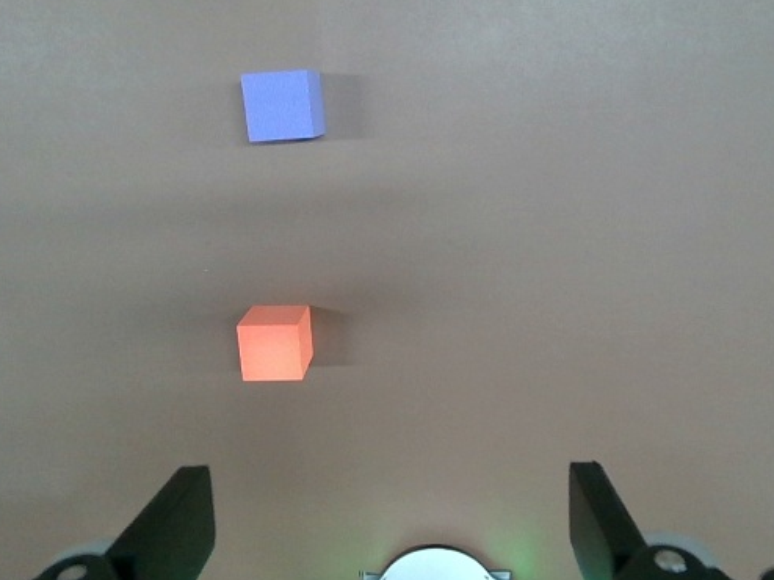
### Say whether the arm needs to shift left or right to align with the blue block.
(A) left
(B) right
(A) left

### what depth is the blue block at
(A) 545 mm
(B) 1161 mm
(A) 545 mm

